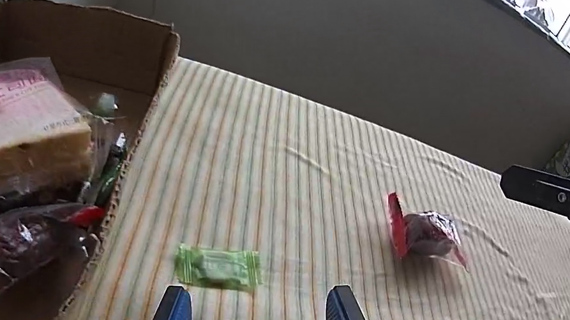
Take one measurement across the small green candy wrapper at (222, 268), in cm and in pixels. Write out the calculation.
Physical size ≈ 5.1 cm
Edge pixels: (174, 263), (261, 272)
Size in the image = sqrt((261 - 174)^2 + (272 - 263)^2) = 87 px
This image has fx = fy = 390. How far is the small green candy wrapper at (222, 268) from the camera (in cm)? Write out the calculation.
Distance = focal length * physical size / size in the image = 390 * 5.1 / 87 = 22.9 cm
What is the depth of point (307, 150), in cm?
32.9
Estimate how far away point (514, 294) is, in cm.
29.3
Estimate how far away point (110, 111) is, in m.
0.258
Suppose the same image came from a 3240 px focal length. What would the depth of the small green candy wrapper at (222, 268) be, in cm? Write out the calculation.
Distance = focal length * physical size / size in the image = 3240 * 5.1 / 87 = 189.9 cm
